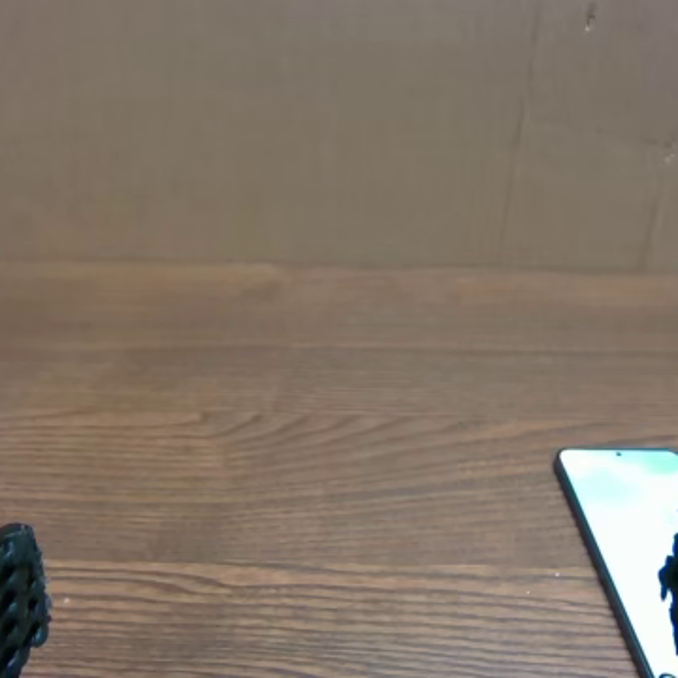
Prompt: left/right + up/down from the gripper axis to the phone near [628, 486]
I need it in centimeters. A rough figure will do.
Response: Shift 16 cm right and 15 cm down.

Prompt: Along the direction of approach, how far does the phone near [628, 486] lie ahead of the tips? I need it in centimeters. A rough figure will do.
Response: 20 cm along the approach axis.

